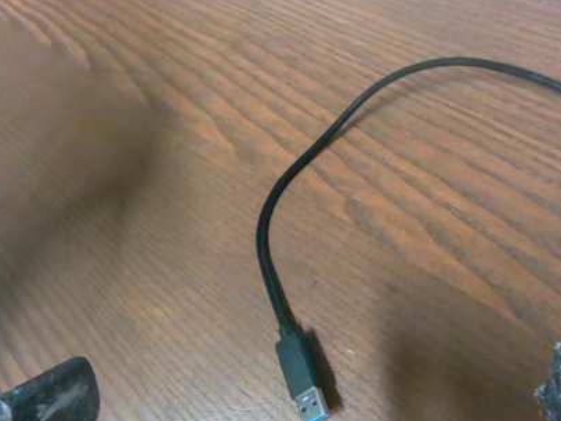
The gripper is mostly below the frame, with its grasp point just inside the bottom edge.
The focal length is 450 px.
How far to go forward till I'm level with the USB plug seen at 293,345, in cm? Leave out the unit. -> 9.1
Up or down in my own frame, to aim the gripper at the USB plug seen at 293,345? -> down
